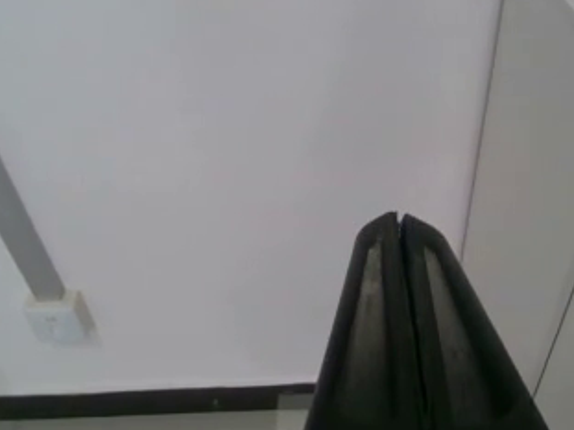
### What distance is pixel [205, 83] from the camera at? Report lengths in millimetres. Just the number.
663

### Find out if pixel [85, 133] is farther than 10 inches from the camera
Yes

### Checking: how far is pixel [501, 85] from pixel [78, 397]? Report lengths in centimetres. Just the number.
85.0

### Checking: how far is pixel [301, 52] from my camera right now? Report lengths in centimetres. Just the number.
63.6

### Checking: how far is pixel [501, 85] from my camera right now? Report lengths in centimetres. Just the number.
59.9

